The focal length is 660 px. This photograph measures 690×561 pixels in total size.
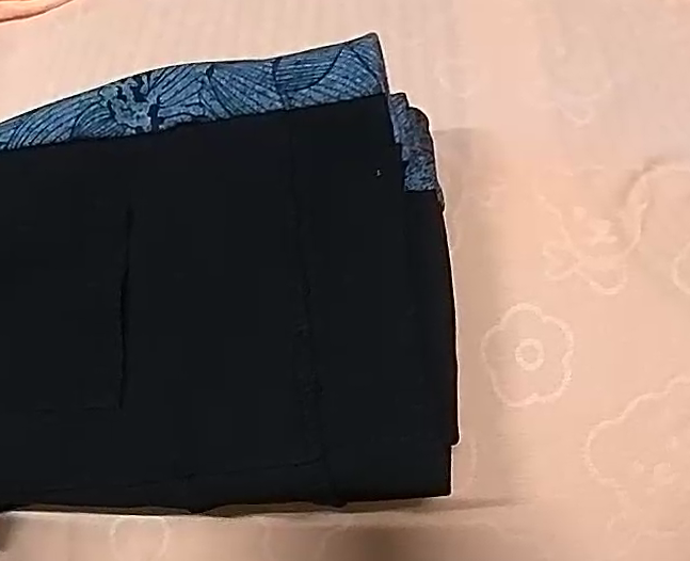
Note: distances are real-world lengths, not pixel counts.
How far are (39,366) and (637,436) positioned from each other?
290 millimetres

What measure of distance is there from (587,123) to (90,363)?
0.996 ft

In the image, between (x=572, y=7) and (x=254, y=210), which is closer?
(x=254, y=210)

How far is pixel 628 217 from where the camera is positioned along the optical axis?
0.340 meters

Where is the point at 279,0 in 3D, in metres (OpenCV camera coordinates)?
(-0.040, -0.195, 0.417)

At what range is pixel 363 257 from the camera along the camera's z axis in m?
0.276

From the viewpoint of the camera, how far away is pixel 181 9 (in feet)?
1.384

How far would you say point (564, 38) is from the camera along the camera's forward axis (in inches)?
15.31

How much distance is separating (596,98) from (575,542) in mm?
256

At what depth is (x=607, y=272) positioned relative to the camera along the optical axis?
1.078 feet

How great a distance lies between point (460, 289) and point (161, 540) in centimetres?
19.7

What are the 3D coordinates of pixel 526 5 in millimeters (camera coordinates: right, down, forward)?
(124, -189, 401)

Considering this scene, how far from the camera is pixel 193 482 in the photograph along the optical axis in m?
0.253

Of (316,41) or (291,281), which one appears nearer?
(291,281)

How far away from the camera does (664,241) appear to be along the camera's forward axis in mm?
333

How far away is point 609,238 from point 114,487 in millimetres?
280

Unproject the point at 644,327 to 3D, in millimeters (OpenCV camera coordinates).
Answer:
(159, 20, 317)

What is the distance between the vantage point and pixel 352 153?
11.34 inches

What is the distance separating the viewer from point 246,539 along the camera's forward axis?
29.2 centimetres

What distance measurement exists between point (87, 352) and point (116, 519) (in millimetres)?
94
